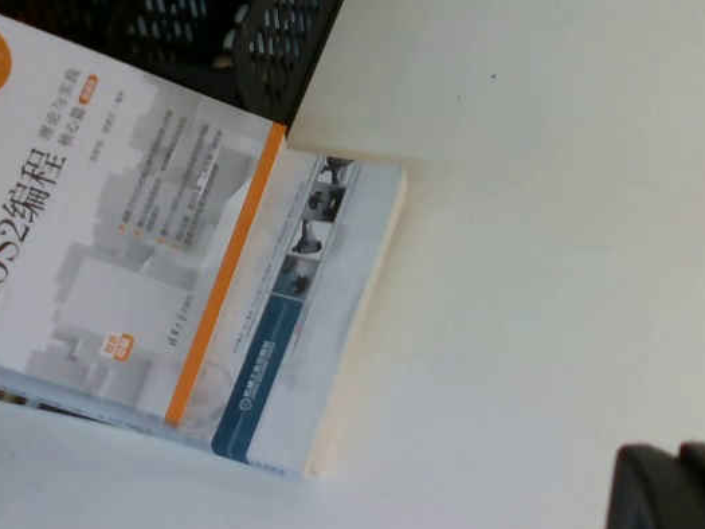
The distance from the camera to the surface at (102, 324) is 42 cm.
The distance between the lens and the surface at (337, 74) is 56 cm.
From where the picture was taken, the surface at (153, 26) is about 52 cm away.
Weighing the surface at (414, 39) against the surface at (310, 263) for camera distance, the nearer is the surface at (310, 263).
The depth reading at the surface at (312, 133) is 54 cm.
